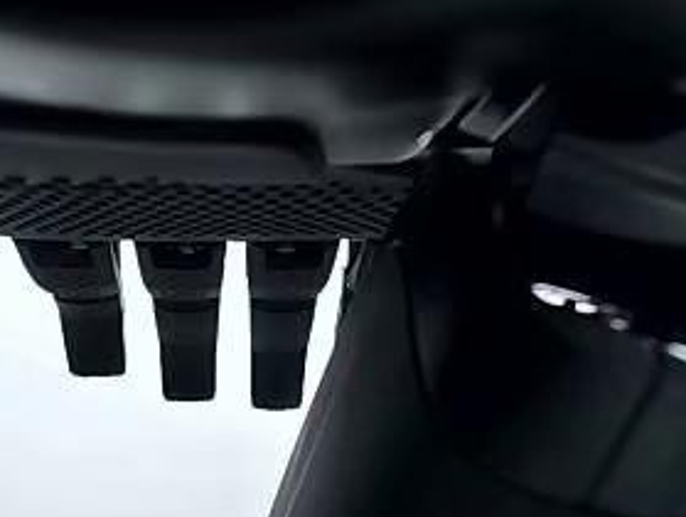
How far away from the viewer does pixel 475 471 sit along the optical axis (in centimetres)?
5.8

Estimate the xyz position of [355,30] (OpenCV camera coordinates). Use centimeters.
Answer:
(0.1, -1.5, 5.3)

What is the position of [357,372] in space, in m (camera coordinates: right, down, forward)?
(0.001, 0.010, 0.064)

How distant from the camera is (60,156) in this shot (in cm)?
6.2

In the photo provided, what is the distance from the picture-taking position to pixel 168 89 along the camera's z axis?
0.185 feet

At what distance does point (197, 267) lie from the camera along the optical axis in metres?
0.14

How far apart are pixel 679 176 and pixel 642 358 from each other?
0.54 inches

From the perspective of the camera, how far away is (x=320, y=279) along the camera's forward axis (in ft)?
0.47

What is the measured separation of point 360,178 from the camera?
0.08 metres

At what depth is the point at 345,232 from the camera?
3.84 inches

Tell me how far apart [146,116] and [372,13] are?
0.062ft

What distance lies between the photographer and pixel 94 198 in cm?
8.3

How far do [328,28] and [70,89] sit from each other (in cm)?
1.9

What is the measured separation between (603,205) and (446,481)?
24 millimetres

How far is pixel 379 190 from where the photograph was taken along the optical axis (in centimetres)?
8.2

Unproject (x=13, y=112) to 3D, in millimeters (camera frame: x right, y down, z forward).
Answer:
(-25, -11, 57)
